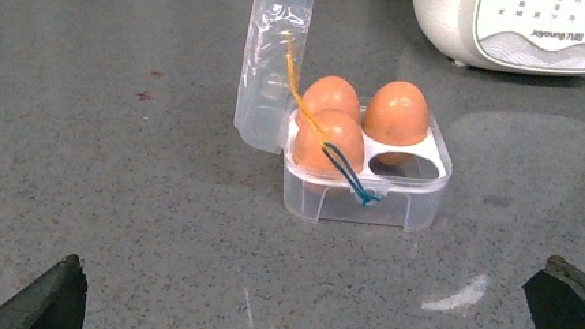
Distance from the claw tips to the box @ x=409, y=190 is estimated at 22.1 centimeters.
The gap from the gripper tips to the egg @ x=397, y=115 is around 25.8 centimeters.
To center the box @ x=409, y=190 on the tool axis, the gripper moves 7.7 centimeters right and 9.9 centimeters down.
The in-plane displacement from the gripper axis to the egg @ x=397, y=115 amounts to 7.9 centimeters right and 7.7 centimeters down.
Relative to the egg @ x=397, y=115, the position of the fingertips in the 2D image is lower.
